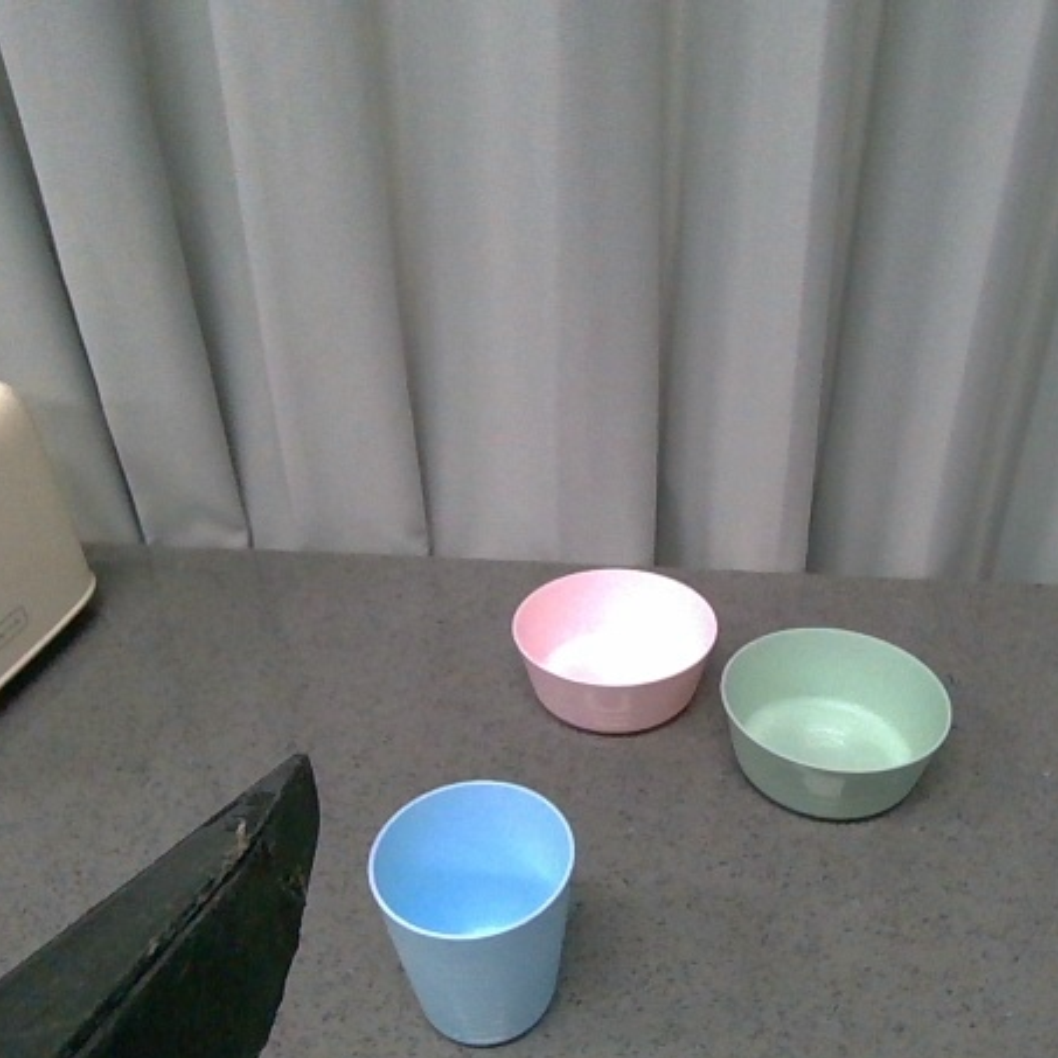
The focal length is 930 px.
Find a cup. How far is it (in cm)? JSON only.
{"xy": [470, 865], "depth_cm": 40.0}
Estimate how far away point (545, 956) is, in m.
0.354
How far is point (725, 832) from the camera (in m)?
0.469
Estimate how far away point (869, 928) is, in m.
0.418
